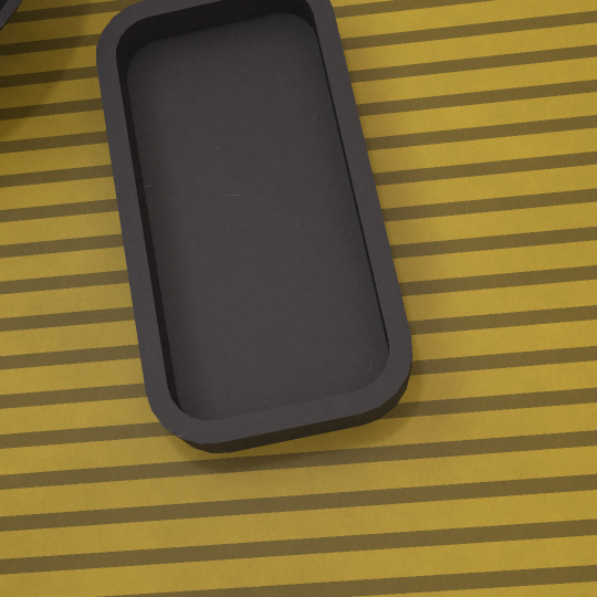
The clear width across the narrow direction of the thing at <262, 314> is 6.3 cm.
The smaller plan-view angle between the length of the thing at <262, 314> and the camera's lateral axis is 79 deg.
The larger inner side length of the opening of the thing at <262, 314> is 13.0 cm.
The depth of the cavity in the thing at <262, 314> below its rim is 1.4 cm.
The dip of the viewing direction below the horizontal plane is 73 deg.
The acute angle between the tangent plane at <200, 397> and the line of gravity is 90 deg.
